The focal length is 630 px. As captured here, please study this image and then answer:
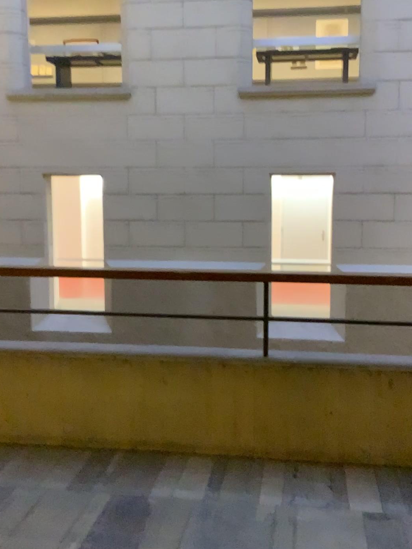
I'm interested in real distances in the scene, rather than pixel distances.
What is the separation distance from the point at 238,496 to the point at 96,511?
61 centimetres

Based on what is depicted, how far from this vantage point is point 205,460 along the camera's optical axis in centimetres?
318

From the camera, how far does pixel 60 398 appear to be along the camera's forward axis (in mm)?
3384

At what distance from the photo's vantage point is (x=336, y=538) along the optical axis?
2501 millimetres

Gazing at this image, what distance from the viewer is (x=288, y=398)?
3197mm

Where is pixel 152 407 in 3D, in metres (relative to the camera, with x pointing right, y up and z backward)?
(-0.28, -0.69, -3.31)

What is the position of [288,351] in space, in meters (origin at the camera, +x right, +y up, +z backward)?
(0.42, -0.39, -3.18)

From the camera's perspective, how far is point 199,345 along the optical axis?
128 inches

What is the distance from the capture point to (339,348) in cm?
317

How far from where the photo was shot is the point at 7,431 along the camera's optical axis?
345cm

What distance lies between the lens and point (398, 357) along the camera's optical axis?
122 inches

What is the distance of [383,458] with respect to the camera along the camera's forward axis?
3144 mm

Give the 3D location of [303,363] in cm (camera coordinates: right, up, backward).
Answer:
(49, -44, -316)
